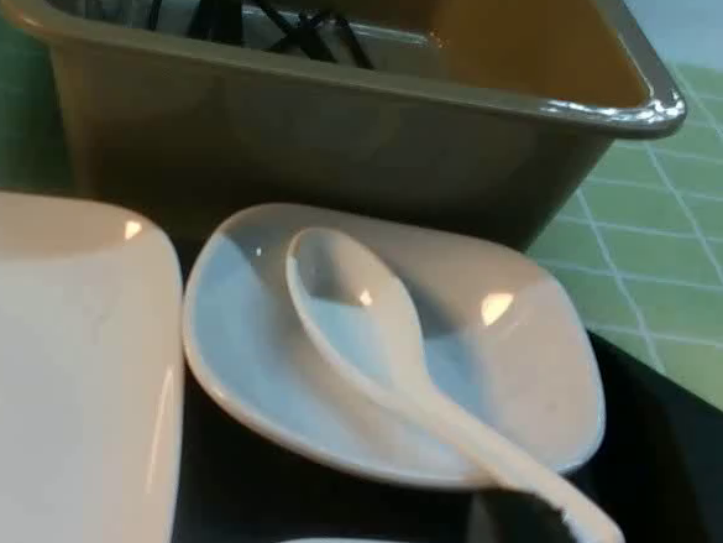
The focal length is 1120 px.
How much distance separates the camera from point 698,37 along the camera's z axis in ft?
2.043

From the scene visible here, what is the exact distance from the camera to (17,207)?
34.4 centimetres

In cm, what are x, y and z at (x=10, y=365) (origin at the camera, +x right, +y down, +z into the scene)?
(-10.0, 2.7, 31.1)

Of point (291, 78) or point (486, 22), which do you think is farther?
point (486, 22)

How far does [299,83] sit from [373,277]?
0.067 metres

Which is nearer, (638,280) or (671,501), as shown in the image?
(671,501)

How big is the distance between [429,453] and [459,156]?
93 millimetres

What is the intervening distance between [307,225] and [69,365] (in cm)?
8.7

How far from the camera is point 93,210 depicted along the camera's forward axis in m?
0.345

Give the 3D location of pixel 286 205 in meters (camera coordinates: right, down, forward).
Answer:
(-0.024, -0.021, 0.353)

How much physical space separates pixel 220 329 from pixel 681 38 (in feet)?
1.288

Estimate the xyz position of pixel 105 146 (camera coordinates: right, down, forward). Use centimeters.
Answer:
(-7.8, -3.8, 33.9)

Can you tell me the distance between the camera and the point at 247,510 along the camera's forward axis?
11.13 inches

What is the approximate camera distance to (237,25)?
522 millimetres

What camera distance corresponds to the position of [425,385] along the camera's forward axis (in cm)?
31.4

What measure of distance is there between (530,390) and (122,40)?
5.94 inches

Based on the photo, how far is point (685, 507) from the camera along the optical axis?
0.960 ft

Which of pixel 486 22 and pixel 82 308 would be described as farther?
pixel 486 22

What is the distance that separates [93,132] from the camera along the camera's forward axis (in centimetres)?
33.4

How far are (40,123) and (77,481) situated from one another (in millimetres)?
179

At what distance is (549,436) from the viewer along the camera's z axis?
0.309 metres
